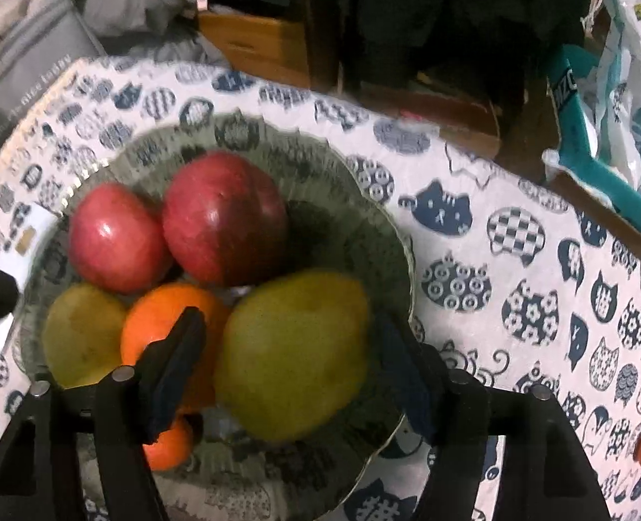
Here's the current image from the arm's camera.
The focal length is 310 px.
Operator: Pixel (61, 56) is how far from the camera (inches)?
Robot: About 9.7 in.
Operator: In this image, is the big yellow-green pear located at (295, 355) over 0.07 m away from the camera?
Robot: yes
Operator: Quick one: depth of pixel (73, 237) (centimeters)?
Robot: 13.2 cm, roughly.
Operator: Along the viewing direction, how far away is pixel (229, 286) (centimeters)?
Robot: It's 15.1 cm away.
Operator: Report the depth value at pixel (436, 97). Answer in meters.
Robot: Maybe 0.527 m.
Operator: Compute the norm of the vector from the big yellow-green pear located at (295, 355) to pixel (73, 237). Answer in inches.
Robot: That's roughly 5.5 in.
